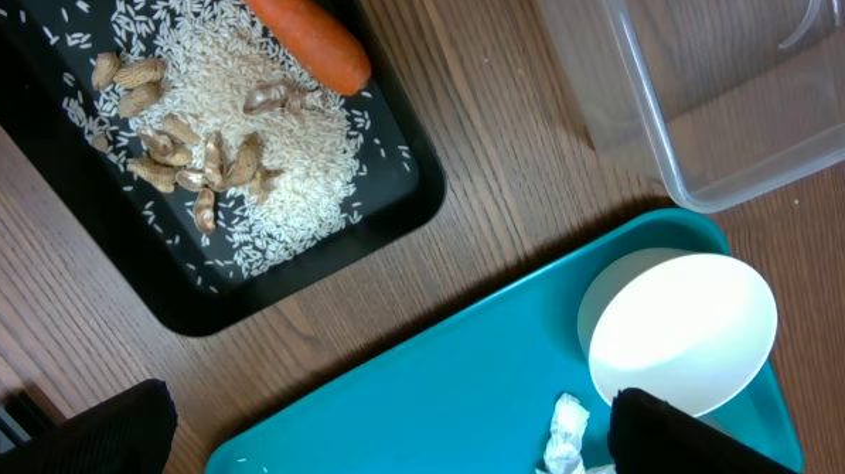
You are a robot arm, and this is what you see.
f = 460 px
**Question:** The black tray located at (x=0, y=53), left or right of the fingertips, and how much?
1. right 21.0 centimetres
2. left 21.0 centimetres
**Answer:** 2

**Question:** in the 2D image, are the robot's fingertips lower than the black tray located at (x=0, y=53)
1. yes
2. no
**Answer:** 1

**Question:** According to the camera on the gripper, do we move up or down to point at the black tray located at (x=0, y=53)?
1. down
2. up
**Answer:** 2

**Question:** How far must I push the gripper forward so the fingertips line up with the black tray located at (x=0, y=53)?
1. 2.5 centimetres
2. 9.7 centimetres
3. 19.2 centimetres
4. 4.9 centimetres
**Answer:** 3

